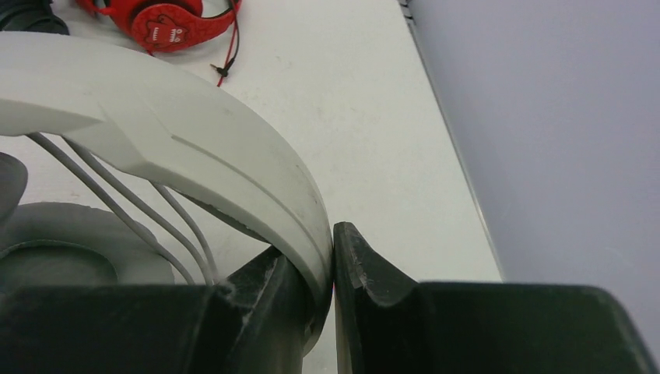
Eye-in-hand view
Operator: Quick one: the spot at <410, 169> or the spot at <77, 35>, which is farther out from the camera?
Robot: the spot at <410, 169>
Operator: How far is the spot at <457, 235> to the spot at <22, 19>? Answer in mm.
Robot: 518 millimeters
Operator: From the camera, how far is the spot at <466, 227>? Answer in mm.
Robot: 499 millimeters
